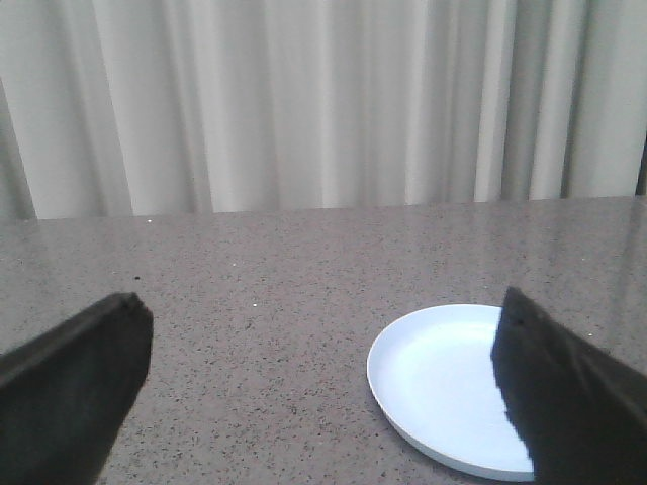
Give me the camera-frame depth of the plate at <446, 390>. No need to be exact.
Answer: Approx. 39 centimeters
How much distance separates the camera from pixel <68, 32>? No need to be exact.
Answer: Approx. 71 centimeters
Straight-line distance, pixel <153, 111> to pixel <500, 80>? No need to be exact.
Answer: Approx. 51 centimeters
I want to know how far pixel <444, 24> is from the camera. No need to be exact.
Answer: Approx. 69 centimeters
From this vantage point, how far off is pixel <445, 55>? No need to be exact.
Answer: Approx. 71 centimeters
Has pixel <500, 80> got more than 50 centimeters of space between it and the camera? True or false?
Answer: True
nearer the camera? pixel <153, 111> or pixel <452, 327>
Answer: Pixel <452, 327>
